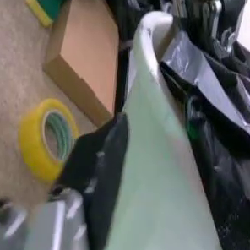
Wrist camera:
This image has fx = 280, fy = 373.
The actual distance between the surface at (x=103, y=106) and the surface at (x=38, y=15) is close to 21.2 cm.
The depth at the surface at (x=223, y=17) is 24.0 cm.
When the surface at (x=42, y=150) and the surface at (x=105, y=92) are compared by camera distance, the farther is the surface at (x=105, y=92).
